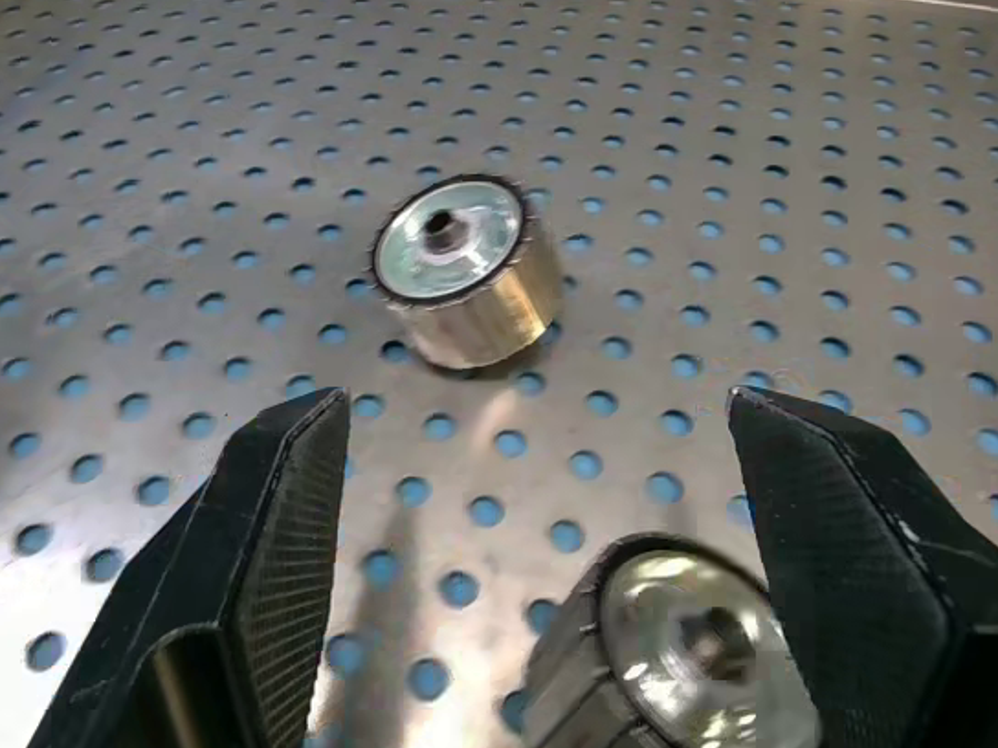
Q1. What's the grasp width for the metal roller @ <465, 268>? (Unit: centimeters) No need to be exact. Leave out the unit.
A1. 3

